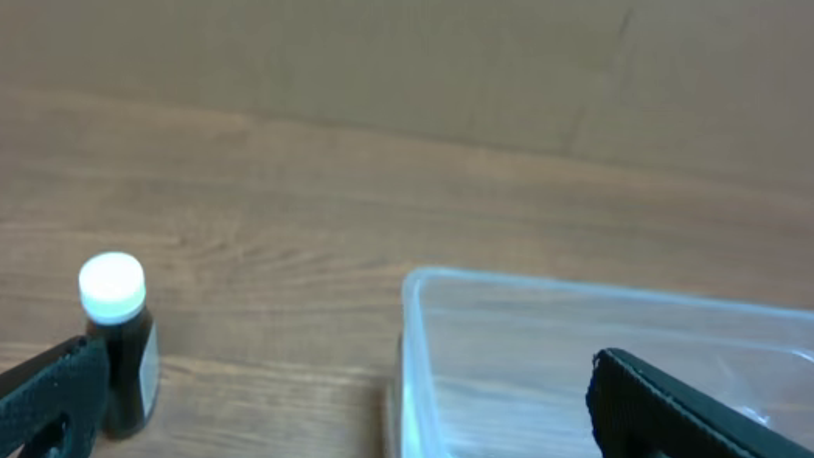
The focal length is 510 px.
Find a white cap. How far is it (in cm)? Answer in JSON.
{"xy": [112, 274], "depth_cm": 25.5}
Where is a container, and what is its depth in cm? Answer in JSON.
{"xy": [505, 333], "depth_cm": 34.3}
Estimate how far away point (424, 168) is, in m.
0.61
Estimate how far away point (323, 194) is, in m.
0.53
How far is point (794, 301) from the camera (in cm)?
51.7
